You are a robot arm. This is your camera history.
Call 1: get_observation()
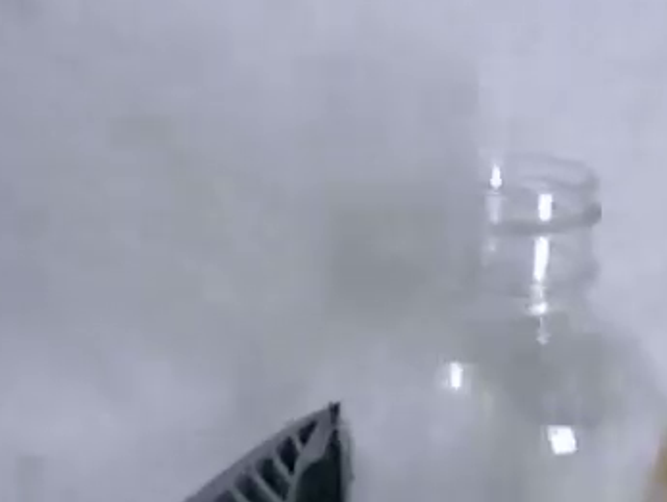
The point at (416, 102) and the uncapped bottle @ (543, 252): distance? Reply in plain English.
approx 0.03 metres
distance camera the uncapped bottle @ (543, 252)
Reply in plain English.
Its depth is about 0.12 metres.
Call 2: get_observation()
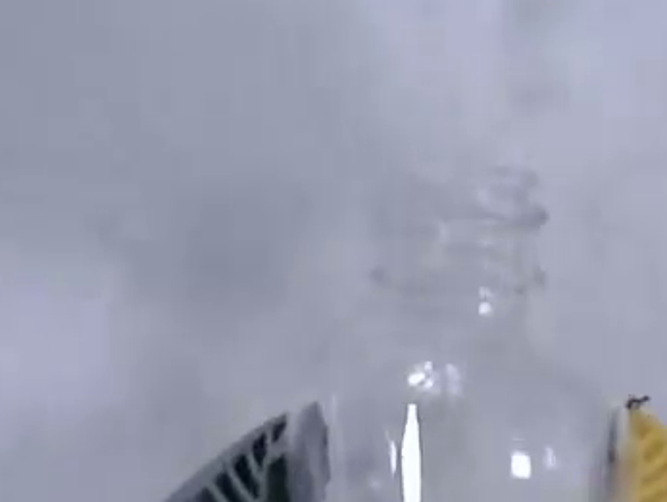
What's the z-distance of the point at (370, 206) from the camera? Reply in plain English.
It's 0.14 metres away.
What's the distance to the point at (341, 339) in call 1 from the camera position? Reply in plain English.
The depth is 0.13 metres.
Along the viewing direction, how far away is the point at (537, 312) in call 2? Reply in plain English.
Its depth is about 0.14 metres.
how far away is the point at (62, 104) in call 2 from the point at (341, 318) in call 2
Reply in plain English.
~0.05 metres
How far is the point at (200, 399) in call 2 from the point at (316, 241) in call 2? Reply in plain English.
That's roughly 0.03 metres.
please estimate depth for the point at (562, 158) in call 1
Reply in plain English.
Around 0.12 metres.
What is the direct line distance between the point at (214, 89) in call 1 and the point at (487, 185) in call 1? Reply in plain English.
~0.04 metres
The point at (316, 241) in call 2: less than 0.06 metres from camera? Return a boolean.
false
